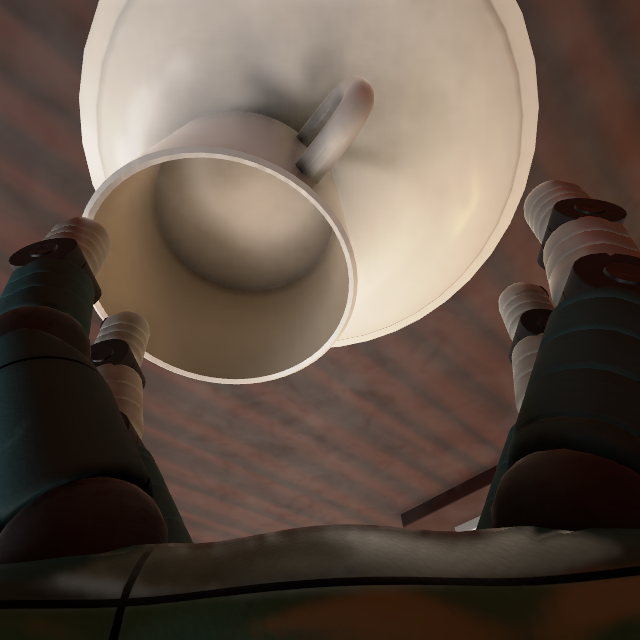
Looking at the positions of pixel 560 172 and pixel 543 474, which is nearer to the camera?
pixel 543 474

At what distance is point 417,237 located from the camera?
0.769ft

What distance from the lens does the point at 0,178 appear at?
0.224 meters

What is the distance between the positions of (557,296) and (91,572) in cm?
9.3

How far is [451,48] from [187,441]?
371 millimetres

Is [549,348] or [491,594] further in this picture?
[549,348]

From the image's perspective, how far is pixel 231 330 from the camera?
215 mm

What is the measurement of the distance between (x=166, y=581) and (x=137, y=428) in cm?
8.3

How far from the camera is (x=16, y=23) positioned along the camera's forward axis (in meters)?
0.182

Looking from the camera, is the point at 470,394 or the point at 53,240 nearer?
the point at 53,240

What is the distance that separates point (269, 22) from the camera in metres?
0.172

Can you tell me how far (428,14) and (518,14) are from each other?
0.048 meters

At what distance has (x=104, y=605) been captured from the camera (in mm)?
32

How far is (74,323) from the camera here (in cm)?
8.0

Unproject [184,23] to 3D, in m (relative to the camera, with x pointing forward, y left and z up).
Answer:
(0.173, 0.061, 0.133)

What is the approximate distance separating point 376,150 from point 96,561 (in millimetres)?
207

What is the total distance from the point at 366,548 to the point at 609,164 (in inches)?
11.02

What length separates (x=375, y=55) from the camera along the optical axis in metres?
0.179

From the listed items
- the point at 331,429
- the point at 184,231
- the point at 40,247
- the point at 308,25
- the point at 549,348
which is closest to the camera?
the point at 549,348

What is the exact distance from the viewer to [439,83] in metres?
0.188

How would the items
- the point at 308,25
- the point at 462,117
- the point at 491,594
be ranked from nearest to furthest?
the point at 491,594 → the point at 308,25 → the point at 462,117

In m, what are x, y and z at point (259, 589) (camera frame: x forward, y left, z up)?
(0.031, 0.005, -0.021)

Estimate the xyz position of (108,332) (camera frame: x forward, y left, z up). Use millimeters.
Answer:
(134, 73, -4)
